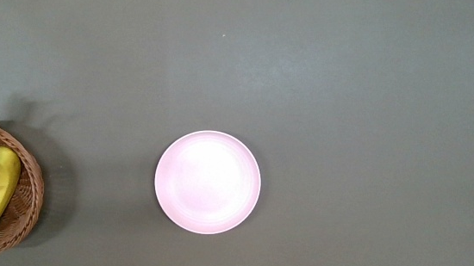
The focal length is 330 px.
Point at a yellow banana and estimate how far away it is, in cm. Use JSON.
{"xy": [5, 159], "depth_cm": 57.4}
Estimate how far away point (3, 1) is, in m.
0.601
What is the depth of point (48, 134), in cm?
63.5
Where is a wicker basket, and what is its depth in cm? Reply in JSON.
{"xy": [18, 219], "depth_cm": 63.9}
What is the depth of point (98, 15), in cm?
60.2
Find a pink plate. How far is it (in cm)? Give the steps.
Pixel: (208, 176)
Edges: (155, 182), (260, 182)
Size in pixels = 260 - 155 = 105 px
Physical size: about 19.5 cm
Depth = focal length * physical size / size in pixels = 330 * 19.5 / 105 = 61.3 cm
